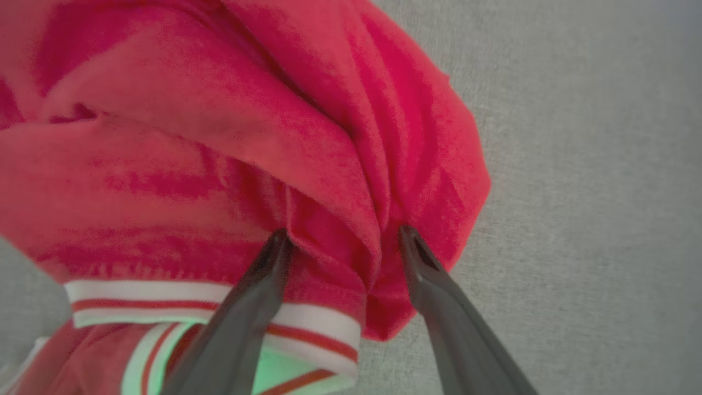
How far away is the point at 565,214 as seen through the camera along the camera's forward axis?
175mm

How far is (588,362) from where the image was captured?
0.160 meters

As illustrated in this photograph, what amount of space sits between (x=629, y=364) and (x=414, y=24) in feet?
0.883

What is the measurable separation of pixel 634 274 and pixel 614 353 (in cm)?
5.4

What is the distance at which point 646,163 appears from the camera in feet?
0.634

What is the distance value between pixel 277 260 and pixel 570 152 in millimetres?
210

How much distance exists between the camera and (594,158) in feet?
0.614

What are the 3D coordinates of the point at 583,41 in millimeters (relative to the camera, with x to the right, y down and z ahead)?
(194, -124, 214)

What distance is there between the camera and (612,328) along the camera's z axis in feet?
0.540

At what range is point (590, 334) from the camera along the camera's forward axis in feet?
0.533

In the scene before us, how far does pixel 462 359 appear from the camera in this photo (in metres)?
0.059

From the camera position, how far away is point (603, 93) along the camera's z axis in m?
0.203

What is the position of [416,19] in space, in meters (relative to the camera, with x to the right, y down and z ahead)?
(0.048, -0.124, 0.193)

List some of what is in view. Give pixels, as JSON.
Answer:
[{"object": "garment", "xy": [219, 136]}]

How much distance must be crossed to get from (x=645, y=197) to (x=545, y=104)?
100 millimetres
